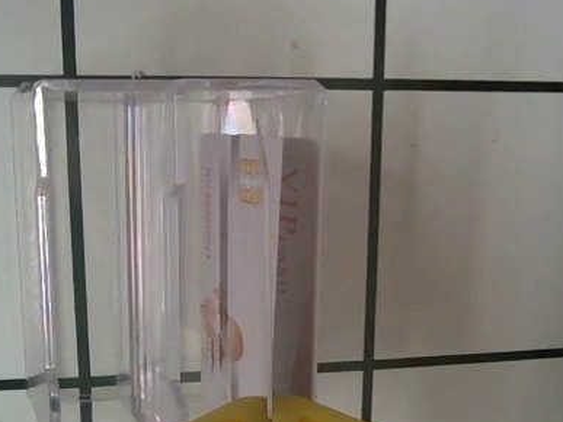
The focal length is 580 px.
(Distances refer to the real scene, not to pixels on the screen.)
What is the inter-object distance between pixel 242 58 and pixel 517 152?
103 millimetres

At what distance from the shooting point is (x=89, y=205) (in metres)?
0.183

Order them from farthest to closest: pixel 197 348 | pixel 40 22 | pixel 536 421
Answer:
pixel 536 421 > pixel 197 348 > pixel 40 22

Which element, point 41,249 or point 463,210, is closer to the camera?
point 41,249

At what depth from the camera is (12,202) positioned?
17.9 cm

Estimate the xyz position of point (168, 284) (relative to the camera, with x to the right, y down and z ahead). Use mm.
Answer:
(-38, 24, 189)

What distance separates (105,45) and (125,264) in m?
0.070

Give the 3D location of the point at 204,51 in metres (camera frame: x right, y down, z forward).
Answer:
(-0.025, -0.051, 0.183)

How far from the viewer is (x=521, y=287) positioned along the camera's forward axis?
21.5 centimetres

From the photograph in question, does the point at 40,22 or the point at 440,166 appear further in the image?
the point at 440,166

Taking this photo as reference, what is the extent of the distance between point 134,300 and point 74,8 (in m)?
0.095

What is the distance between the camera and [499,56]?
7.89 inches

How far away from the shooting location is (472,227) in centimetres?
20.8

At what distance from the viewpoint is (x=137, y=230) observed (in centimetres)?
18.7

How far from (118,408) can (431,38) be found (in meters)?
0.165

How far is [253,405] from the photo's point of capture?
85 mm

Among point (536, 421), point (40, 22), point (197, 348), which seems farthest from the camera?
point (536, 421)

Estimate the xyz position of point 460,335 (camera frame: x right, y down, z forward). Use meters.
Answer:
(0.066, 0.046, 0.214)

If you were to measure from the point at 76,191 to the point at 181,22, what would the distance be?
6.3 centimetres

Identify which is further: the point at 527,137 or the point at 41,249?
the point at 527,137

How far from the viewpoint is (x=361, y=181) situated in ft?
0.651

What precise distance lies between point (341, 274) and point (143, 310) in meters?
0.069

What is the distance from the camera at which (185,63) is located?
18.2 centimetres
